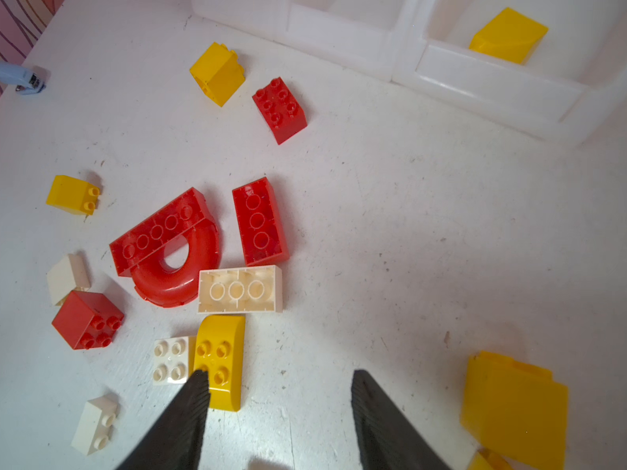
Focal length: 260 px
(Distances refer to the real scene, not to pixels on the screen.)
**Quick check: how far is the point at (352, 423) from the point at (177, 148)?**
287 millimetres.

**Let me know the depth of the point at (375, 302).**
202 millimetres.

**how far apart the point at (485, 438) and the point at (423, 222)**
123 millimetres.

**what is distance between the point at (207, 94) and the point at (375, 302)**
263 millimetres.

